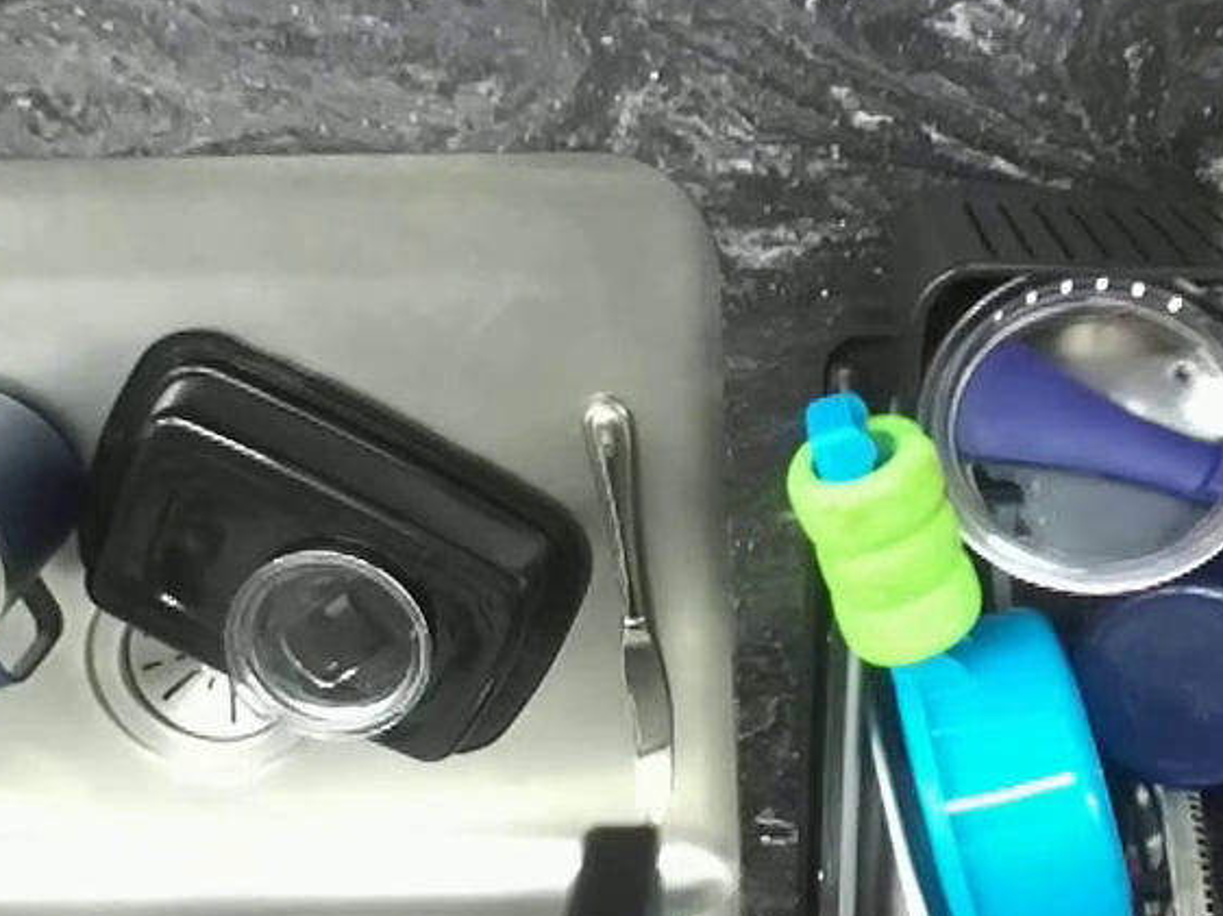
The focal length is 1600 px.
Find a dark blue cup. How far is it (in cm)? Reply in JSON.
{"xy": [1189, 673], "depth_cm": 41.5}
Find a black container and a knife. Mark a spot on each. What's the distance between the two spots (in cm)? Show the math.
Black container: pixel (355, 536), depth ≈ 68.6 cm
Knife: pixel (636, 599), depth ≈ 75.7 cm
Offset across the image ≈ 11.5 cm
Depth offset = 75.7 - 68.6 = 7.1 cm
Distance = √(offset across the image² + depth offset²) = √(11.5² + 7.1²) = 13.5 cm
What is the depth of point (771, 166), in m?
0.534
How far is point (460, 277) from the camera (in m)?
0.685
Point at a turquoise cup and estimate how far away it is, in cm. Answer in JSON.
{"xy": [1028, 817], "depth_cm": 40.0}
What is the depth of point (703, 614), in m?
0.758
